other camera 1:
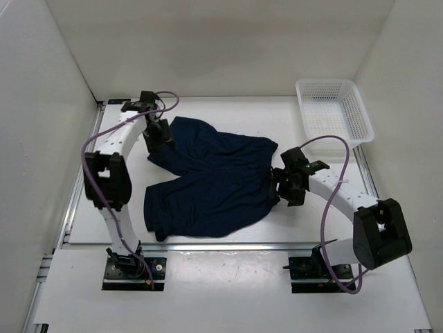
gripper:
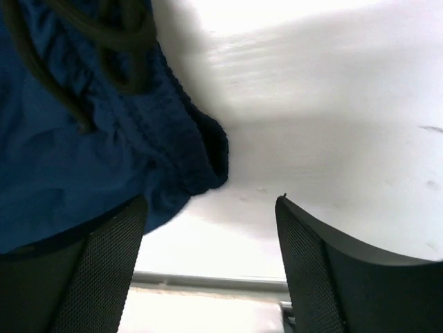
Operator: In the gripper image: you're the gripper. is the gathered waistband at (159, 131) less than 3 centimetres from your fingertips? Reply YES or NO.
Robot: NO
